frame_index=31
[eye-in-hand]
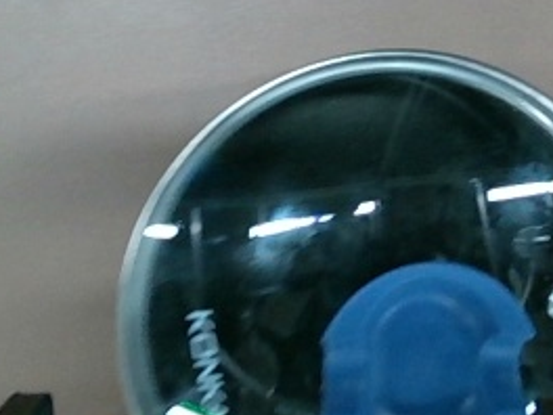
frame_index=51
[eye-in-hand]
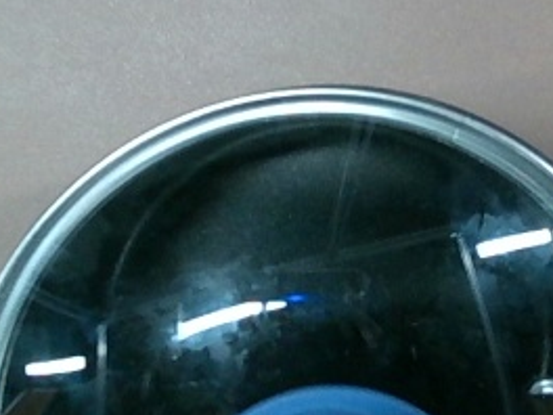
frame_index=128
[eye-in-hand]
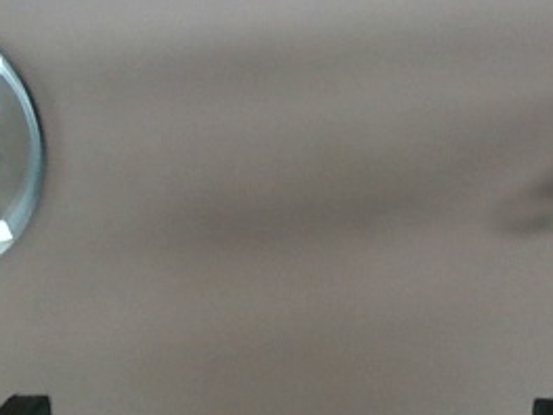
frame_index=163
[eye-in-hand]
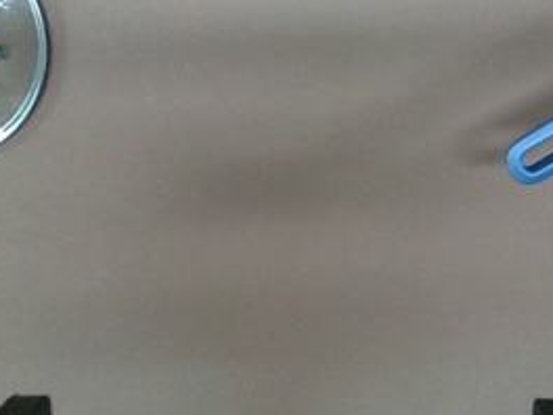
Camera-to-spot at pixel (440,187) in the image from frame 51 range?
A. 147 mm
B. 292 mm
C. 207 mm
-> C
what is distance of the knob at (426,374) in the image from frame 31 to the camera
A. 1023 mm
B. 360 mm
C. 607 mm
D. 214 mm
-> D
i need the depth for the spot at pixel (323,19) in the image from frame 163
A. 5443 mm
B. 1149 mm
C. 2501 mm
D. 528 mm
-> D
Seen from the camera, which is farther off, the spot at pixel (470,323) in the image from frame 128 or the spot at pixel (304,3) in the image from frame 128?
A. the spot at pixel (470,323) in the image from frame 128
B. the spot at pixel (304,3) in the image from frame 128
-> A
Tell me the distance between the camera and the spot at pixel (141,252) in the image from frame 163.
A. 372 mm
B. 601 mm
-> B
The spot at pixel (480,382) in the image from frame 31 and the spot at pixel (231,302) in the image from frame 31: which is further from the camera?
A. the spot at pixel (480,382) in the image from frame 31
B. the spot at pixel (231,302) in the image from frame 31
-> B
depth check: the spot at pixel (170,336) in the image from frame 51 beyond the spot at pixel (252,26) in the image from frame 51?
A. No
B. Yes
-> A
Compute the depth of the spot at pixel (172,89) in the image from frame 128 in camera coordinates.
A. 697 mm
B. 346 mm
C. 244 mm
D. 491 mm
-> D
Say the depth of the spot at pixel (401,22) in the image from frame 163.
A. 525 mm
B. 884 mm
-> A
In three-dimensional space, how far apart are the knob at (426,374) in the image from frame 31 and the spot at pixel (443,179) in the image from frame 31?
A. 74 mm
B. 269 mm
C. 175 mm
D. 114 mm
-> A
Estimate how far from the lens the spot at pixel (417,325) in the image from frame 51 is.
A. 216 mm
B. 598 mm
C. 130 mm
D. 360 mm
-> A
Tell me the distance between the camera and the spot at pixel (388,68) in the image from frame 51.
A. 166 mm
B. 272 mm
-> B
